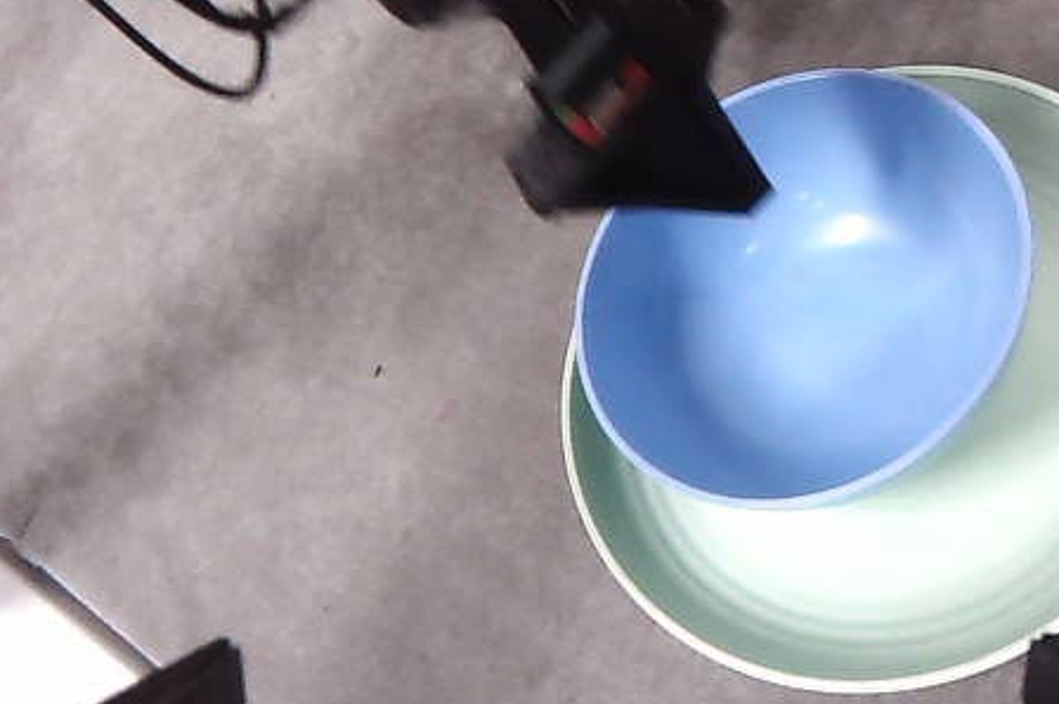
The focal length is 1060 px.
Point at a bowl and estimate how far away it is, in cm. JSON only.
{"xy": [804, 289], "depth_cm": 35.9}
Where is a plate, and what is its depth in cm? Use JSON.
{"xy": [991, 537], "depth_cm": 31.2}
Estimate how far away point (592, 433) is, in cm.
36.5
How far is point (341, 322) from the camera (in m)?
0.463
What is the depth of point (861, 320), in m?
0.348
